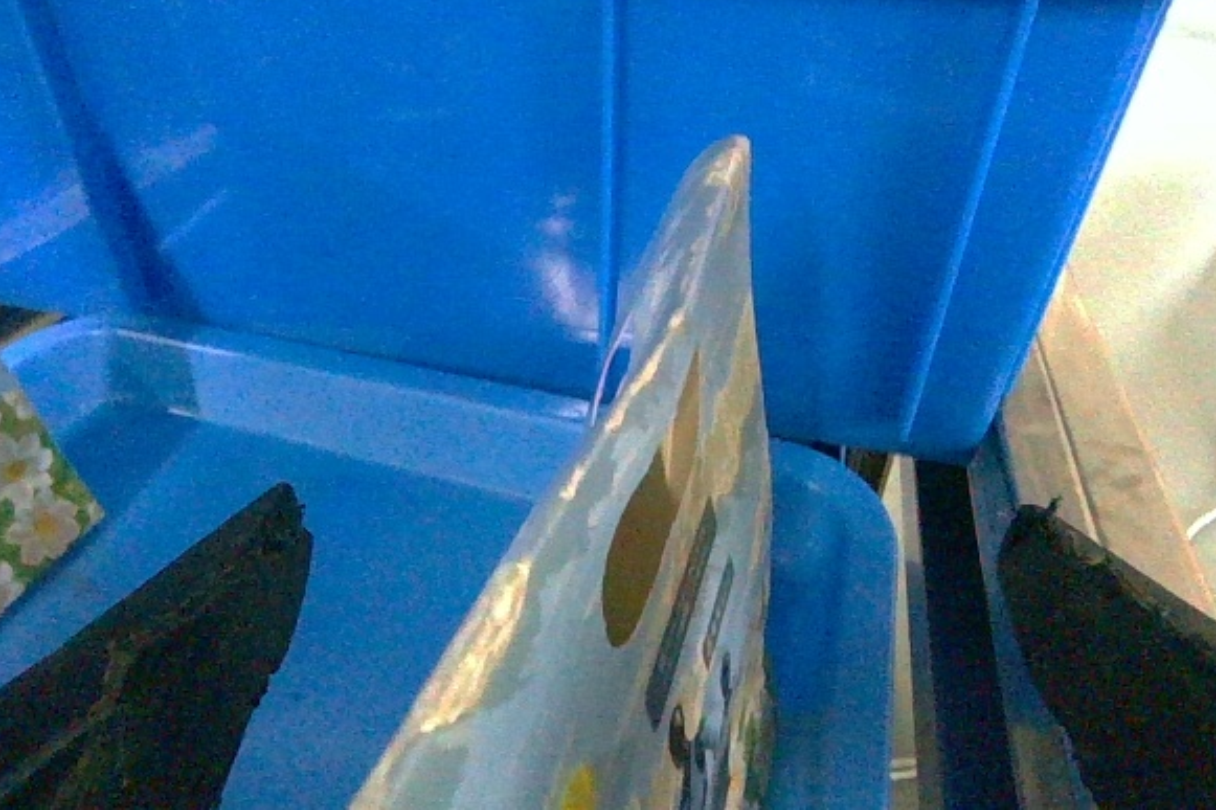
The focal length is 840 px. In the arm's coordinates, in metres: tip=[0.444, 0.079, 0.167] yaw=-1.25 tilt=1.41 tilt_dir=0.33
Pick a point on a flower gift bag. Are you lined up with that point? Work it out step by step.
Flower gift bag: pixel (656, 582)
Where the gripper would land if lowered straight down: (655, 517)
Error right in the picture ≈ -0.001 m
Error up in the picture ≈ -0.003 m
Picture right, in the arm's axes = (cos(yaw), sin(yaw)) = (cos(-1.25), sin(-1.25)) = (0.315, -0.949)
Picture up, in the arm's axes = (-sin(yaw), cos(yaw)) = (0.949, 0.315)
Move = error right × picture right + error up × picture up = -0.001 × (0.315, -0.949) + (-0.003) × (0.949, 0.315) = (-0.003, 0.000) m
Target = tip + move = (0.444, 0.079) + (-0.003, 0.000) = (0.441, 0.079) m
Length of the move = √((-0.003)² + 0.000²) = 0.003 m
Lined up (within 0.02 m)? 0.003 < 0.02, so yes
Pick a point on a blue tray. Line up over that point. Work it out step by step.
Blue tray: pixel (312, 476)
Where the gripper would land if lowered straight down: (655, 517)
Error right in the picture ≈ -0.117 m
Error up in the picture ≈ 0.130 m
Picture right, in the arm's axes = (cos(yaw), sin(yaw)) = (cos(-1.25), sin(-1.25)) = (0.315, -0.949)
Picture up, in the arm's axes = (-sin(yaw), cos(yaw)) = (0.949, 0.315)
Move = error right × picture right + error up × picture up = -0.117 × (0.315, -0.949) + 0.130 × (0.949, 0.315) = (0.087, 0.152) m
Target = tip + move = (0.444, 0.079) + (0.087, 0.152) = (0.531, 0.231) m
Length of the move = √(0.087² + 0.152²) = 0.175 m
Already lined up (within 0.02 m)? 0.175 ≥ 0.02, so no
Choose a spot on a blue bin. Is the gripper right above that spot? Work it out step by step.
Blue bin: pixel (522, 120)
Where the gripper would land if lowered straight down: (655, 517)
Error right in the picture ≈ -0.031 m
Error up in the picture ≈ 0.158 m
Picture right, in the arm's axes = (cos(yaw), sin(yaw)) = (cos(-1.25), sin(-1.25)) = (0.315, -0.949)
Picture up, in the arm's axes = (-sin(yaw), cos(yaw)) = (0.949, 0.315)
Move = error right × picture right + error up × picture up = -0.031 × (0.315, -0.949) + 0.158 × (0.949, 0.315) = (0.140, 0.079) m
Target = tip + move = (0.444, 0.079) + (0.140, 0.079) = (0.584, 0.158) m
Length of the move = √(0.140² + 0.079²) = 0.161 m
Lined up (within 0.02 m)? 0.161 ≥ 0.02, so no
